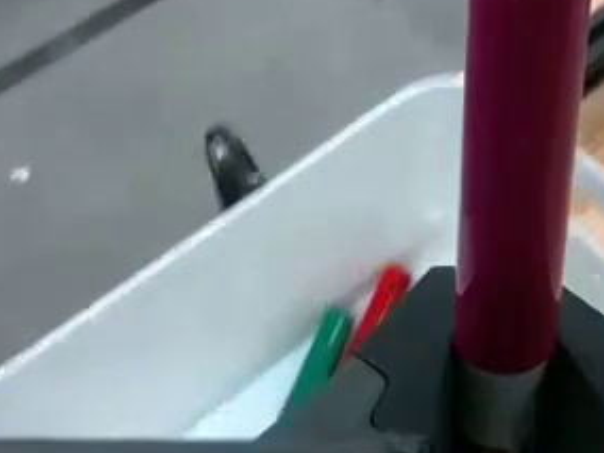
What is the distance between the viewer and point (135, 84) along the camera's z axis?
157.9cm

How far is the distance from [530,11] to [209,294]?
6.09 inches

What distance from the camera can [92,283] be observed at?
1.351 m

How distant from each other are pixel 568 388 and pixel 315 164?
0.121m

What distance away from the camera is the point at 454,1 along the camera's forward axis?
1460mm

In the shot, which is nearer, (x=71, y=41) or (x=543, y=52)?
(x=543, y=52)

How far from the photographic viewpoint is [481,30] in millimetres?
60

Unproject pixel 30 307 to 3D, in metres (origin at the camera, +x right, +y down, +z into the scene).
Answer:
(-0.477, 0.142, 1.363)

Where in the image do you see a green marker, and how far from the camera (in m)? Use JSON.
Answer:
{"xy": [317, 356], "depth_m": 0.232}

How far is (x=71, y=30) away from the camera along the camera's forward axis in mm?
1721

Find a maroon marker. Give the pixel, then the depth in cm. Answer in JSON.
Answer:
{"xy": [524, 118], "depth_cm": 6.1}

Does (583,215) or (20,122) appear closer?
(583,215)

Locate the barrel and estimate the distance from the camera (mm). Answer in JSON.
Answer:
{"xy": [498, 398], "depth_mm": 78}

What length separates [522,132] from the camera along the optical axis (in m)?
0.062

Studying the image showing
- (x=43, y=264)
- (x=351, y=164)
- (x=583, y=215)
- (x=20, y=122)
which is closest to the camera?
(x=351, y=164)

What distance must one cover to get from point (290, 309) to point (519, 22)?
178mm

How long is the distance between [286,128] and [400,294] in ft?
3.915

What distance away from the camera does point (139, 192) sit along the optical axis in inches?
56.18

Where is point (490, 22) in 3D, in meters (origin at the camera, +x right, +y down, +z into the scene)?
(0.017, -0.018, 0.059)

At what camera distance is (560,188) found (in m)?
0.065
